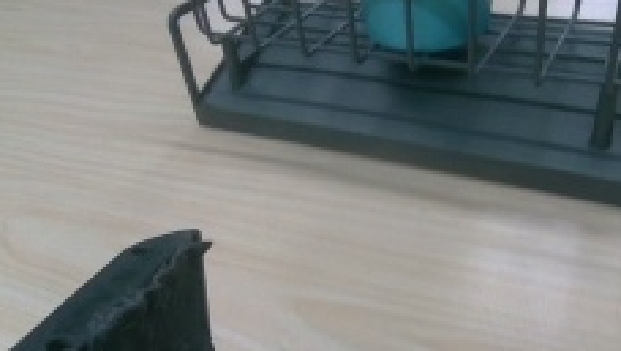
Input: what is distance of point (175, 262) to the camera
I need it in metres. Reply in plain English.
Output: The estimated depth of point (175, 262) from the camera is 0.088 meters.
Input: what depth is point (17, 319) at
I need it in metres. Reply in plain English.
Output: The depth at point (17, 319) is 0.239 meters.
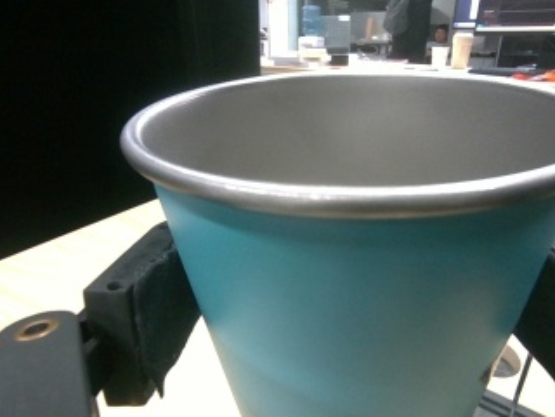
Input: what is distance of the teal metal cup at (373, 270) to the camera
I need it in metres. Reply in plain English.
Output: The estimated depth of the teal metal cup at (373, 270) from the camera is 0.046 meters.
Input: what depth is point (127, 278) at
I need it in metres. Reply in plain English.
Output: The depth at point (127, 278) is 0.071 meters.
